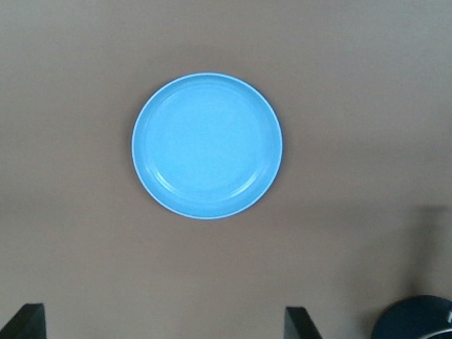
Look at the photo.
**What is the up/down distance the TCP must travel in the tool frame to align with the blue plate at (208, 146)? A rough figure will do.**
4 centimetres up

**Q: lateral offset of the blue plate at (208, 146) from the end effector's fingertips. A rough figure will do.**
3 centimetres right

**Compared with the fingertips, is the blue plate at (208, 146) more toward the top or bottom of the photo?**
top

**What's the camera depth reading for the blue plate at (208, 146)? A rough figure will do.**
roughly 55 centimetres

